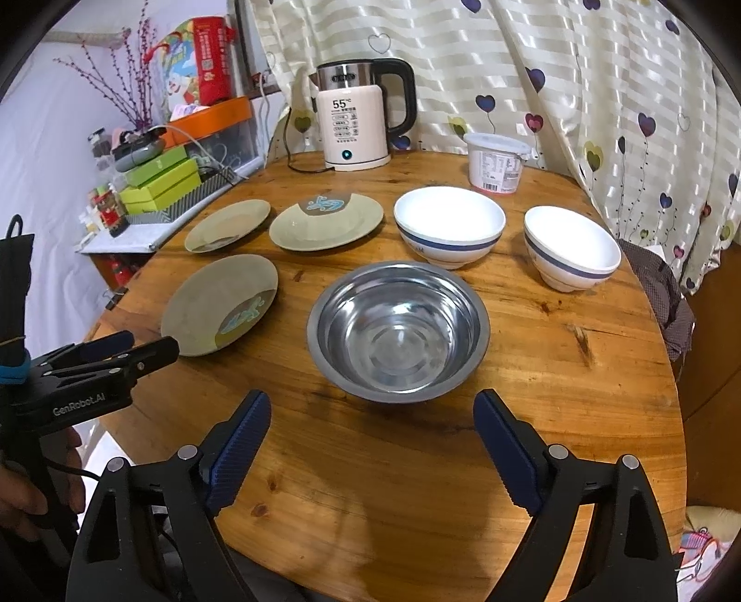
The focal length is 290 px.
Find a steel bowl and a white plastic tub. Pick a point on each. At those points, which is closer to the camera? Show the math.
Steel bowl: pixel (397, 331), depth ≈ 23.4 cm
White plastic tub: pixel (498, 157), depth ≈ 35.9 cm
Compare the depths: 23.4 < 35.9
Closer: steel bowl
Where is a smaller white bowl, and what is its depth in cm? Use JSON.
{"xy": [451, 226], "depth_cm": 28.6}
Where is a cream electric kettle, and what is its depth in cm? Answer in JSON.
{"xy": [351, 99], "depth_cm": 41.7}
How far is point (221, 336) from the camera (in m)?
0.244
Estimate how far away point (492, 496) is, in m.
0.142
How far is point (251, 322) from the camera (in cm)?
24.6
